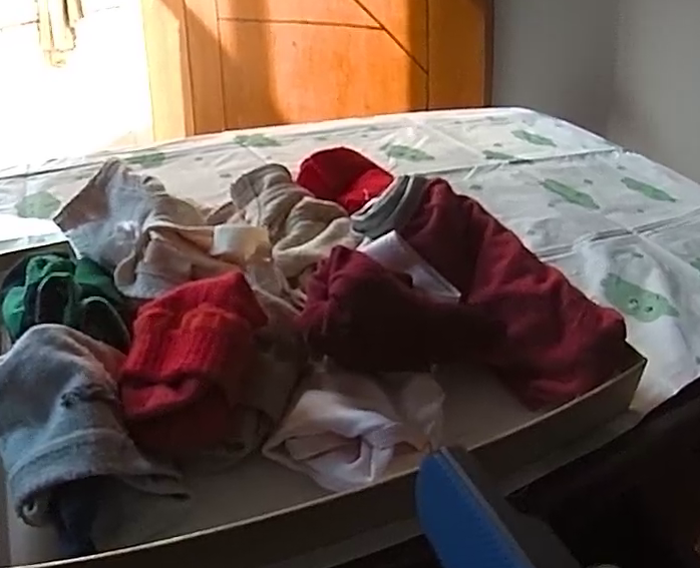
Seen from the camera, the spot at pixel (350,21) lies at a depth of 1070 millimetres.
The spot at pixel (667,369) sits 314 millimetres from the camera.
The camera sees the spot at pixel (497,354) at a depth of 284 millimetres.
In this photo, of the spot at pixel (609,305) and the spot at pixel (258,490), the one closer to the camera is the spot at pixel (258,490).
